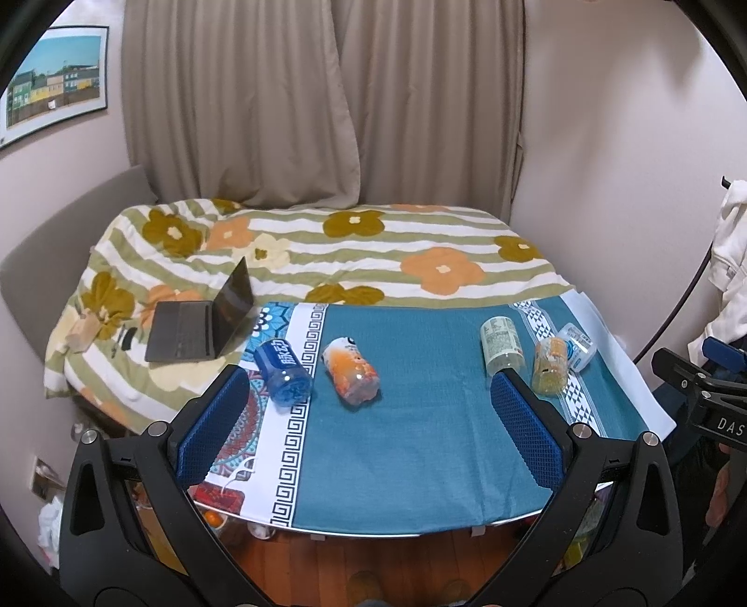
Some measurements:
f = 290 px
If this image were projected onto a see-through screen, is the open laptop on the right or left for viewers behind the screen?
right
If the camera image were flipped horizontally, on which side of the open laptop would the orange cup at (351, 375) appear, left or right?
left
For a time-of-flight sensor at the lens, would the open laptop or the blue cup at (282, 371) return its echo later? Answer the blue cup at (282, 371) or the open laptop.
the open laptop
